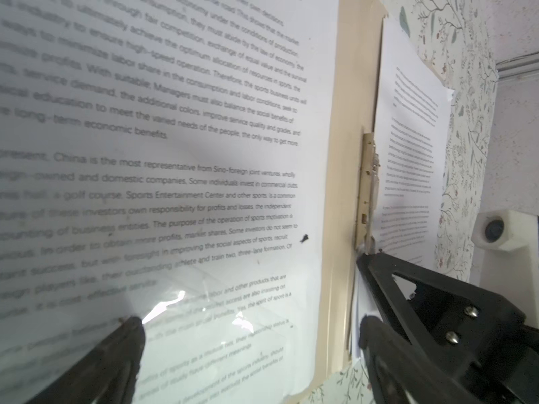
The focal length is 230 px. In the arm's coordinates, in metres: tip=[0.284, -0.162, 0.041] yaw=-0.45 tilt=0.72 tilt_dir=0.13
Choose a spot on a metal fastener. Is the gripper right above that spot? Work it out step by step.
Metal fastener: pixel (450, 335)
Where the gripper would land: (214, 296)
Error right in the picture: about 0.138 m
Error up in the picture: about -0.039 m
Picture right, in the arm's axes = (cos(yaw), sin(yaw)) = (cos(-0.45), sin(-0.45)) = (0.900, -0.435)
Picture up, in the arm's axes = (-sin(yaw), cos(yaw)) = (0.435, 0.900)
Move = error right * picture right + error up * picture up = 0.138 * (0.900, -0.435) + (-0.039) * (0.435, 0.900) = (0.107, -0.095) m
New position = tip + move = (0.284, -0.162) + (0.107, -0.095) = (0.391, -0.257) m
Length of the move = sqrt(0.107^2 + (-0.095)^2) = 0.143 m
Lined up (within 0.02 m)? 0.143 >= 0.02, so no
